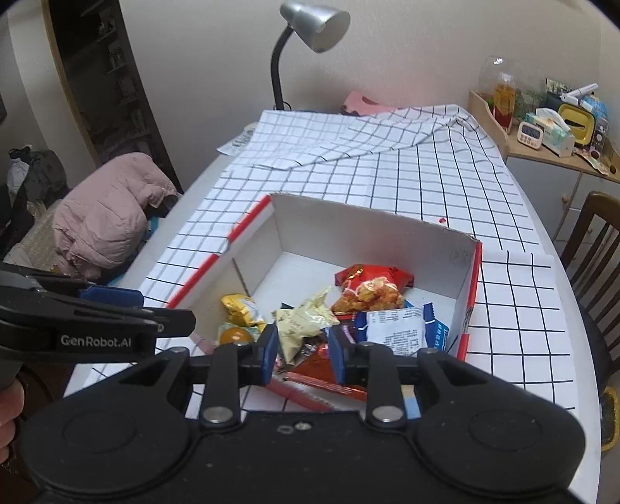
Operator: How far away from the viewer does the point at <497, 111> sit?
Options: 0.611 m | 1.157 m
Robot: 0.611 m
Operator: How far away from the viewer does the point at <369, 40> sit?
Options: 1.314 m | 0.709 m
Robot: 0.709 m
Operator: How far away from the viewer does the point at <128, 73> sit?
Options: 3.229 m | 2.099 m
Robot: 2.099 m
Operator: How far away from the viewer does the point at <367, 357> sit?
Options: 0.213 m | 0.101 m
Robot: 0.101 m
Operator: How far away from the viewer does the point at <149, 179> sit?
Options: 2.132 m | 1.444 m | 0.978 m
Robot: 0.978 m
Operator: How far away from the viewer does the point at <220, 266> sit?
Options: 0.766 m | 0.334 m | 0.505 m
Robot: 0.334 m
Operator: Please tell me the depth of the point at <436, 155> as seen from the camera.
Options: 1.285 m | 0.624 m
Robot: 0.624 m
